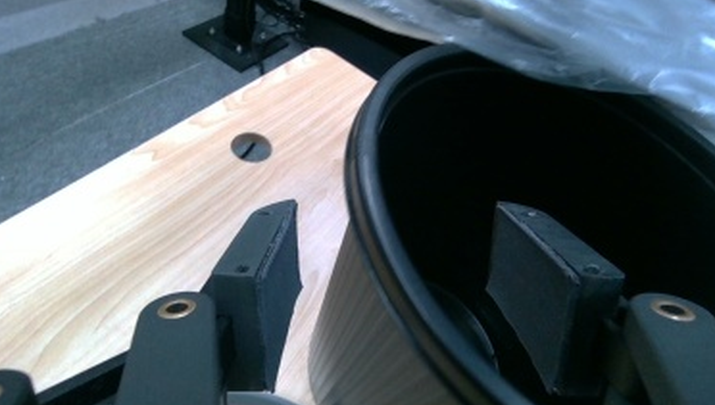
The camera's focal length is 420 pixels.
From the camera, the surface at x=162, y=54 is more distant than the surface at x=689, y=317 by 146.6 cm.
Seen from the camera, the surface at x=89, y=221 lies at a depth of 40.6 cm.
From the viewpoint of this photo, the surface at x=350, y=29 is 153.2 cm away.
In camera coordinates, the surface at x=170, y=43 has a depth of 157.8 cm.
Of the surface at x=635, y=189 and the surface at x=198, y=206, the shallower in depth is the surface at x=635, y=189.
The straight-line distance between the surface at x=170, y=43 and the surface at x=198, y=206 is 139.0 cm.
